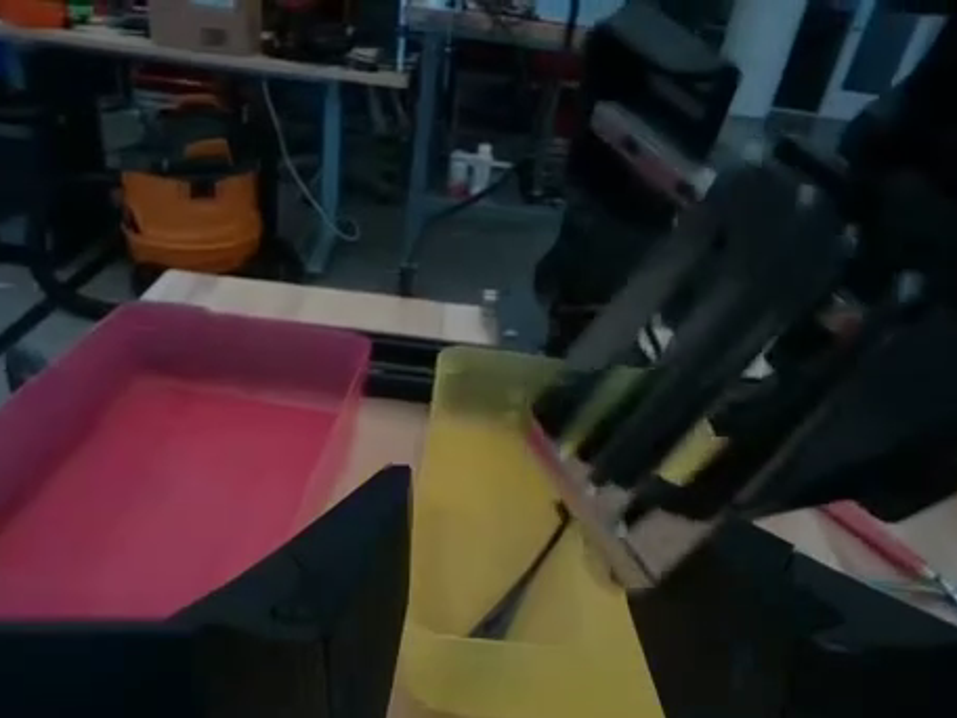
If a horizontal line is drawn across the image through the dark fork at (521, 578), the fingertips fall above it.
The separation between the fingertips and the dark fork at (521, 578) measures 309 mm.
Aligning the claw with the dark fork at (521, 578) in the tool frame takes 23 mm to the right and 190 mm down.
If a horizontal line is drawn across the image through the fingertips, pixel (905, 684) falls below it.
